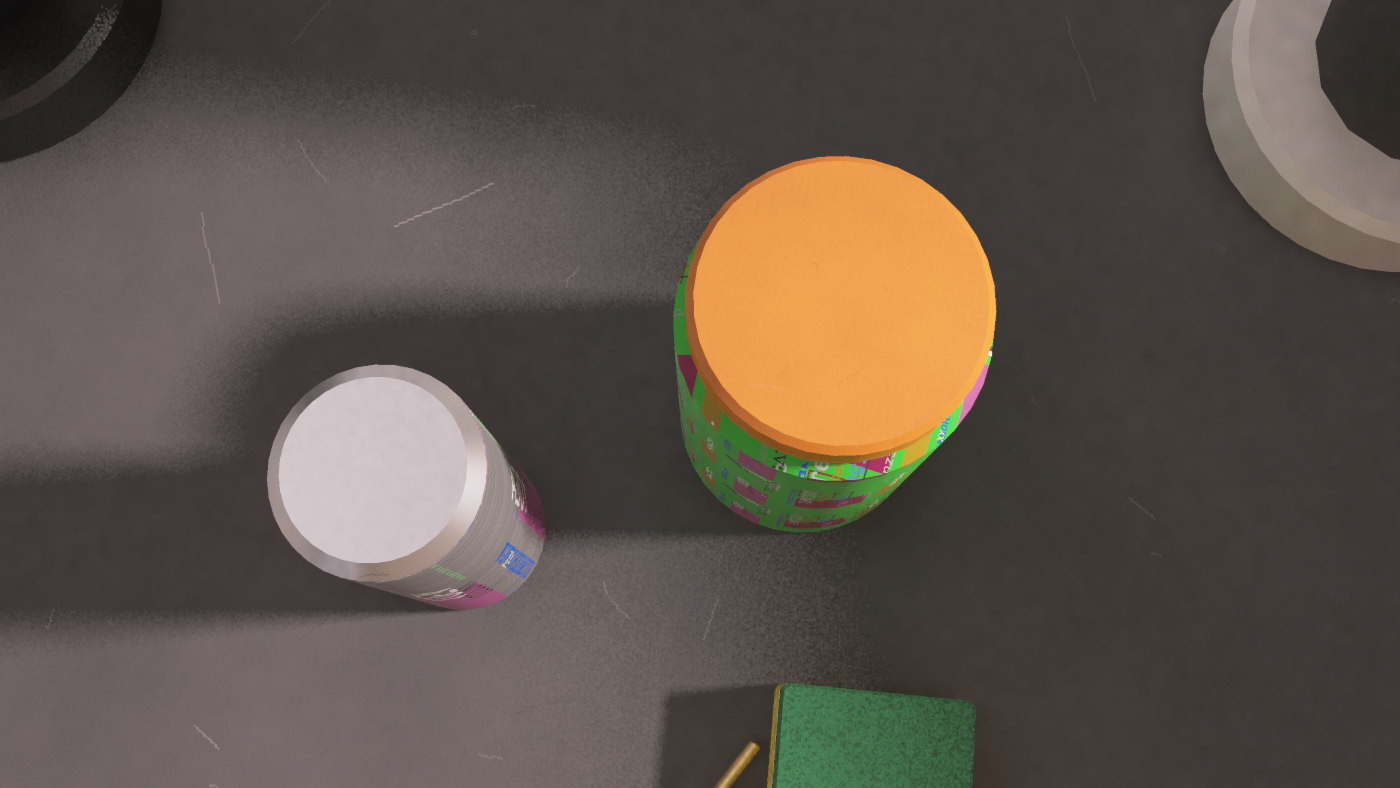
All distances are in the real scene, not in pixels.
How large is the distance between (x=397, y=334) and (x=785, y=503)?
6.39 inches

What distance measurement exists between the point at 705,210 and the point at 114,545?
9.06 inches

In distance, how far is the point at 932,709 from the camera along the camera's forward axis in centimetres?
40.8

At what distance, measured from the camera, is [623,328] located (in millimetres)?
470

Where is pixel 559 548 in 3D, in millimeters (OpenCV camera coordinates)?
(-47, 52, 454)

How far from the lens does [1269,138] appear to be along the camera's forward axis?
448 millimetres

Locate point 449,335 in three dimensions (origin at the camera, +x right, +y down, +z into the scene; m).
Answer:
(-0.086, -0.020, 0.469)

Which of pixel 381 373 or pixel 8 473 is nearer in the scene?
pixel 381 373

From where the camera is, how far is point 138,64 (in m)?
0.483

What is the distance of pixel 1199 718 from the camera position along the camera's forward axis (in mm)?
442

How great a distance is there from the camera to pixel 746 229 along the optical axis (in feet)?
1.072

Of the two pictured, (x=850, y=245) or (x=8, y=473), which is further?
(x=8, y=473)

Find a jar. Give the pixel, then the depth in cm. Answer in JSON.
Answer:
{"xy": [828, 339], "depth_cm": 32.1}

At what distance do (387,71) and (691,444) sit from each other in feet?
0.613

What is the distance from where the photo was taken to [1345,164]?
0.445 meters

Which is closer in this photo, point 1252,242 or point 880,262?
point 880,262

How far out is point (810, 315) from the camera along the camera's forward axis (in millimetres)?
322

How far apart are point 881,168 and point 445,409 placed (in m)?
0.120
